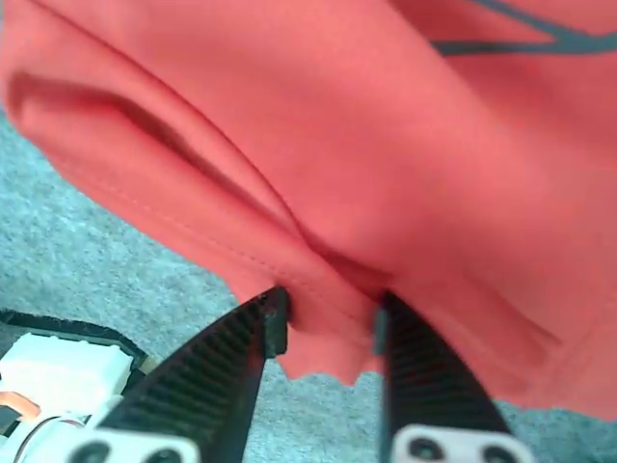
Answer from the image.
Question: What is the depth value of the spot at pixel (68, 421) (inches)? Format: JSON
Answer: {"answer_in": 7.9}

Question: How long would a straight line from the spot at pixel (68, 421) to the spot at pixel (420, 72) be (inches)? Format: JSON
Answer: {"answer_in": 8.4}

Question: Depth reading at the spot at pixel (420, 72) (inches)? Format: JSON
Answer: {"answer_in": 3.1}

